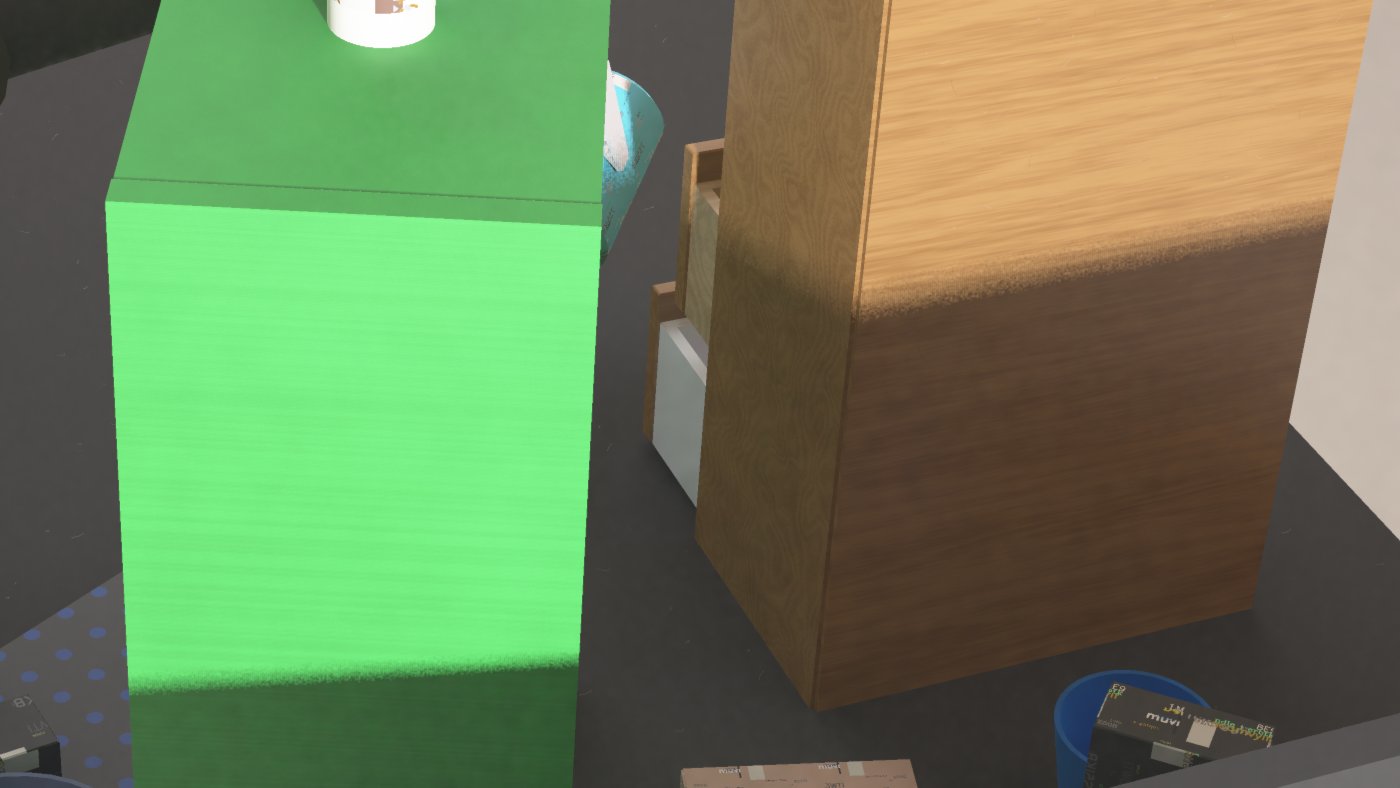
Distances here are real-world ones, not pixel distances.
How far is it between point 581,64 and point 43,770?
2.265 feet

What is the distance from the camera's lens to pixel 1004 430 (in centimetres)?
188.5

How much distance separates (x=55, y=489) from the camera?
81.89 inches

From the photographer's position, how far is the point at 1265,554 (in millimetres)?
2101

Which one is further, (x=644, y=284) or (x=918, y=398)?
(x=644, y=284)

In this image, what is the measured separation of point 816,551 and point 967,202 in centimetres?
23.8

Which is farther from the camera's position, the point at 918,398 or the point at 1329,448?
the point at 1329,448

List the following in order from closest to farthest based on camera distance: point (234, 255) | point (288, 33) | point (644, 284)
point (234, 255) → point (288, 33) → point (644, 284)

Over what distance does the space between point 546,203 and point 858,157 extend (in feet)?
1.757

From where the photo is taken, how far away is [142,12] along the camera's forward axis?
6.054 ft

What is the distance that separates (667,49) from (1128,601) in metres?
0.739

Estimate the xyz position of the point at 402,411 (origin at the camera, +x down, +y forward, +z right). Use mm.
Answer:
(7, 1271, -112)

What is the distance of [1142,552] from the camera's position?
1.988m

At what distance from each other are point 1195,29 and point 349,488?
66.3cm

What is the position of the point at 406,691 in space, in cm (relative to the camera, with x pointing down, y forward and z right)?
(11.9, 135.1, -11.7)

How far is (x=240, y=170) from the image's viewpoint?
4.070 feet

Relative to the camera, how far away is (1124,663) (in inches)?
78.96

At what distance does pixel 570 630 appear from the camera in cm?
133.3

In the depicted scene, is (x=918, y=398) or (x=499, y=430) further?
(x=918, y=398)

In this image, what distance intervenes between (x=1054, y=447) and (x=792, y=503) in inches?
5.97

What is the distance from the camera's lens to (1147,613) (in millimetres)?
2020

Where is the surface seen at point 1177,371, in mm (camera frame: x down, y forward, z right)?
(-13, 1914, 271)

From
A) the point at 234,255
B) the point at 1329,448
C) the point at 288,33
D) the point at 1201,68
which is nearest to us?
the point at 234,255
